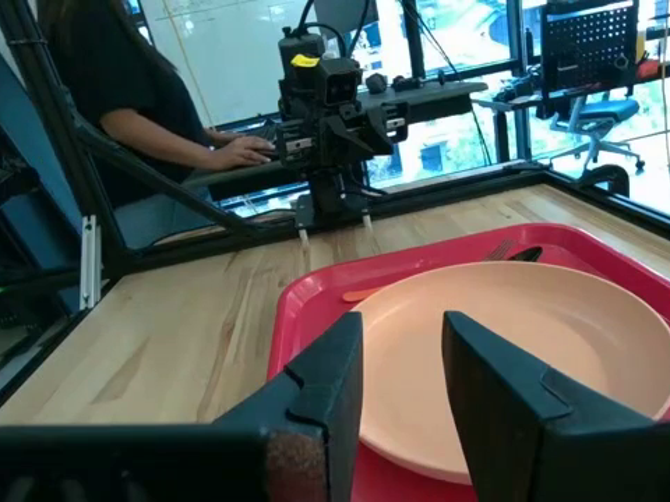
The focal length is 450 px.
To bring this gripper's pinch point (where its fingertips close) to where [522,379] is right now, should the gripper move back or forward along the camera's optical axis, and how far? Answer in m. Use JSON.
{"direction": "back", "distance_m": 0.038}

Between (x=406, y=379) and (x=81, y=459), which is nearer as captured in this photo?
(x=81, y=459)

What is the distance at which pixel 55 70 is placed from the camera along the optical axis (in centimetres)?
66.6

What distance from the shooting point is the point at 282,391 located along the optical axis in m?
0.067

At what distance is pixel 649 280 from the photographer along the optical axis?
0.383m

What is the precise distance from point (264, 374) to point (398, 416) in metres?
0.149

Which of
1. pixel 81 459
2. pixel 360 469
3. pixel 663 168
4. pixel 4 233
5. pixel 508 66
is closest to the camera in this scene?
pixel 81 459

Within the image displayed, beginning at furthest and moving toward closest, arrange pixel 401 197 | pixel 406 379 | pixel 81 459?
pixel 401 197
pixel 406 379
pixel 81 459

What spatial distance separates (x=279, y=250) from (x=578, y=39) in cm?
208.6

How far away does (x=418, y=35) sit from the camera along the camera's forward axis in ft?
4.955

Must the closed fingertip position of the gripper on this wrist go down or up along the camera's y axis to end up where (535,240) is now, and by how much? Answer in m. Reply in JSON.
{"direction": "up", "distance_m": 0.031}

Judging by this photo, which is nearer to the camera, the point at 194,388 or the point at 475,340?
the point at 475,340

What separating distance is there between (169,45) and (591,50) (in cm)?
236.4

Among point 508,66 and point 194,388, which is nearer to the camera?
point 194,388

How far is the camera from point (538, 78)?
228.6 centimetres

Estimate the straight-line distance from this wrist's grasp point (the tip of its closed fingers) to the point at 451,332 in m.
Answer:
0.015

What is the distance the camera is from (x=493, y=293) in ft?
1.396

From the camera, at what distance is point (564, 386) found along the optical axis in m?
0.067

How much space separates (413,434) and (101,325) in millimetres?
461

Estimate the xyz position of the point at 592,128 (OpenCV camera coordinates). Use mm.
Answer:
(1819, -863, 3092)

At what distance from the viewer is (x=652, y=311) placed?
31.3cm

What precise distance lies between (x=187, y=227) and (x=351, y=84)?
464 mm

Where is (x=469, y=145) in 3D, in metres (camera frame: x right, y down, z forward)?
(0.931, -0.726, 3.089)

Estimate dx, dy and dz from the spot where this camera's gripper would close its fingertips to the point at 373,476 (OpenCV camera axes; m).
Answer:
(0.007, 0.125, 0.181)

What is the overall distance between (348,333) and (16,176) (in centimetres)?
99.7

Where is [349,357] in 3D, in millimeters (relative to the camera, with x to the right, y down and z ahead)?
(3, 19, 80)

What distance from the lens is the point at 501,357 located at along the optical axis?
0.079m
